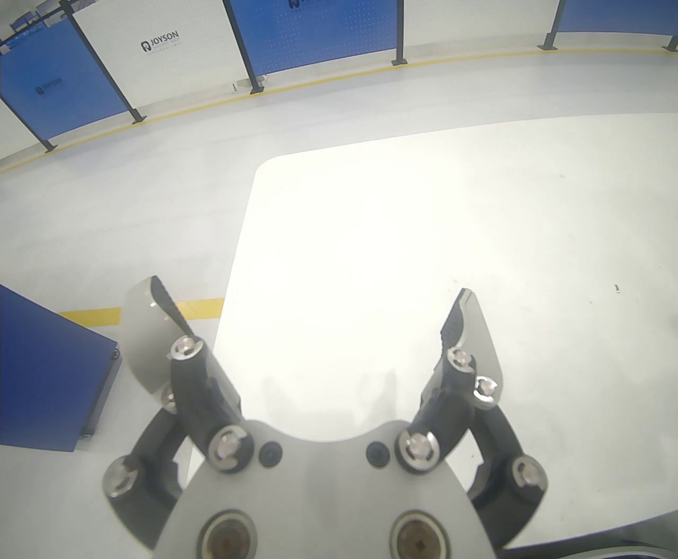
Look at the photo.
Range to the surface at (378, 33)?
2.26 m.

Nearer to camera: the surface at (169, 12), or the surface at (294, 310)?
The surface at (294, 310).

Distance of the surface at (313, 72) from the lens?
2.59 m.

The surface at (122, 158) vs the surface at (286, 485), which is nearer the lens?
The surface at (286, 485).

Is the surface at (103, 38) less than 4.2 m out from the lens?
Yep.

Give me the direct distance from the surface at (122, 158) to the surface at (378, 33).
2.71 m.

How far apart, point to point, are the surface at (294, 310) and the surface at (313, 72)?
3.18 m.

